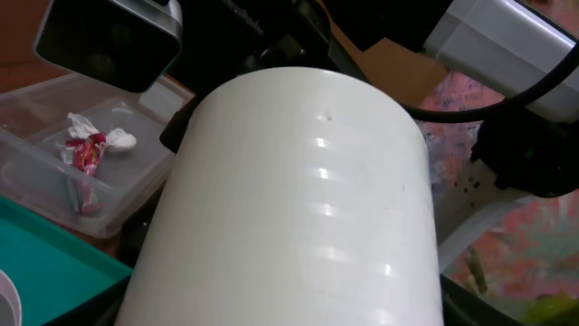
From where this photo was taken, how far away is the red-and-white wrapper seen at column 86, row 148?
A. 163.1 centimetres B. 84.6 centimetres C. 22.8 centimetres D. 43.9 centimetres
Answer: D
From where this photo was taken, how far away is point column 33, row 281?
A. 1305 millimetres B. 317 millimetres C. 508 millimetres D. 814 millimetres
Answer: B
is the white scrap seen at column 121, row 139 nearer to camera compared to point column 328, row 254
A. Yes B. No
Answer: B
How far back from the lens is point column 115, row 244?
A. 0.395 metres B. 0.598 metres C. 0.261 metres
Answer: A
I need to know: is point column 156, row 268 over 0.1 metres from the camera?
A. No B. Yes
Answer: A
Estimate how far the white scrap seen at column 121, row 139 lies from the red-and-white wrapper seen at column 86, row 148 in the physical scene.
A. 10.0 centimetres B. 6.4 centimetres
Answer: B
